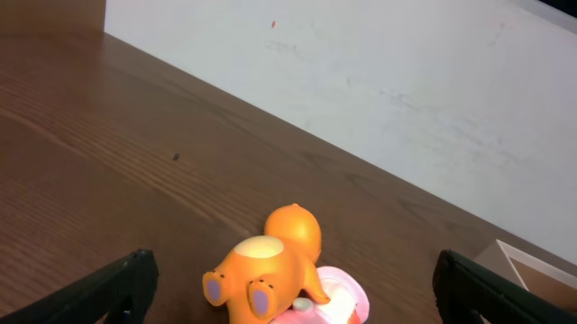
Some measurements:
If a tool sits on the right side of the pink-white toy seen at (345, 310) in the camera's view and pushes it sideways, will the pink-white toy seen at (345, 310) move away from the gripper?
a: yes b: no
b
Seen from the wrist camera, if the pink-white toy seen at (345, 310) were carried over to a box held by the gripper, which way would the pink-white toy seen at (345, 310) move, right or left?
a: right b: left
b
